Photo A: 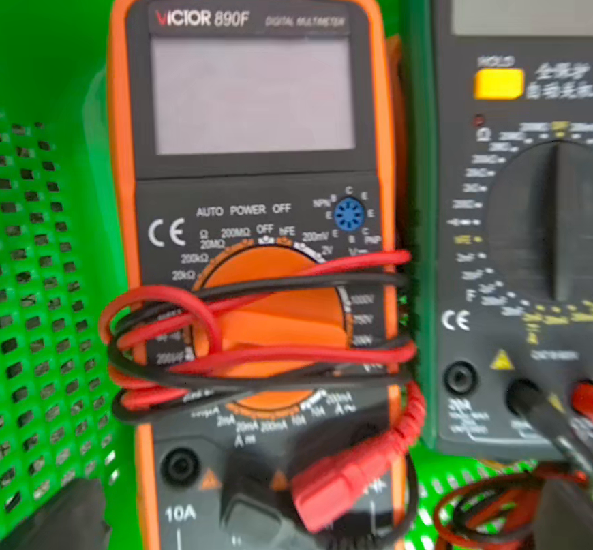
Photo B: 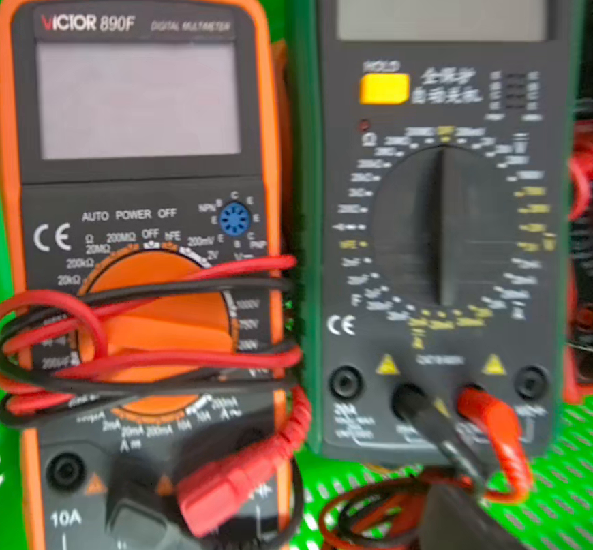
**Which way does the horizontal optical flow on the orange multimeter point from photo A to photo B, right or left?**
left

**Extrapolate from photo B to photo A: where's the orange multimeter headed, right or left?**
right

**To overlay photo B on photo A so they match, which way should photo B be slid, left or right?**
right

